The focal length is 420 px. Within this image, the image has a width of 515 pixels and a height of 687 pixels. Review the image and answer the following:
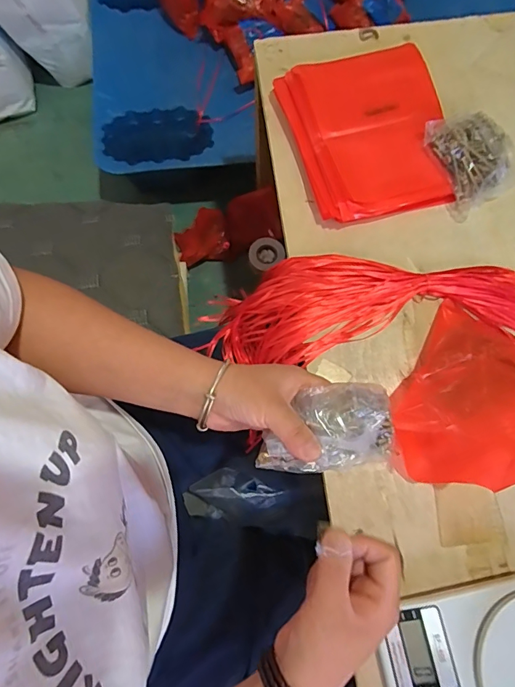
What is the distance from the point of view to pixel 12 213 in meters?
0.757

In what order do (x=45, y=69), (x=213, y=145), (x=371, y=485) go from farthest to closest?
1. (x=45, y=69)
2. (x=213, y=145)
3. (x=371, y=485)

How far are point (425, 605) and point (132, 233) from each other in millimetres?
682

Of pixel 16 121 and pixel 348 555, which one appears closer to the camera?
pixel 348 555

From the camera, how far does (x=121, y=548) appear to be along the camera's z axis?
263mm

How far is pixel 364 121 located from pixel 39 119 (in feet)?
2.890

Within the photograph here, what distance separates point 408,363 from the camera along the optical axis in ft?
1.542

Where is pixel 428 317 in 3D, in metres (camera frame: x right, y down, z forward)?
(0.197, -0.029, 0.482)

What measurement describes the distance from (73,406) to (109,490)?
59mm

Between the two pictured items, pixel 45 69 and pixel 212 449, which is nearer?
pixel 212 449

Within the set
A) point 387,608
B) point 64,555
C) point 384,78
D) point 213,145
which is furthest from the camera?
point 213,145

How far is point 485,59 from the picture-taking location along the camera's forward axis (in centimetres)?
57.1

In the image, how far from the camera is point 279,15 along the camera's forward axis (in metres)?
0.841

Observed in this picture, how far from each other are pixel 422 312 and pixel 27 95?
1.061 m

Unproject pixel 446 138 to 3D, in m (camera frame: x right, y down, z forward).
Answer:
(0.221, -0.240, 0.491)

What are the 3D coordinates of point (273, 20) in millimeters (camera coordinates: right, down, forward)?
(32, -657, 852)

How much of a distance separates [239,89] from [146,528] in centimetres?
86.9

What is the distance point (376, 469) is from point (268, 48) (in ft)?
1.839

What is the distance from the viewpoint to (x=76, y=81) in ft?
3.374

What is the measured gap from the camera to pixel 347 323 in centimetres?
47.7

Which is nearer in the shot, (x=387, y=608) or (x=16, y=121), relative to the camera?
(x=387, y=608)

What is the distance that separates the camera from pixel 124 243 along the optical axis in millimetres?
733

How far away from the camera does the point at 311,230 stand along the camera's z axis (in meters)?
0.508
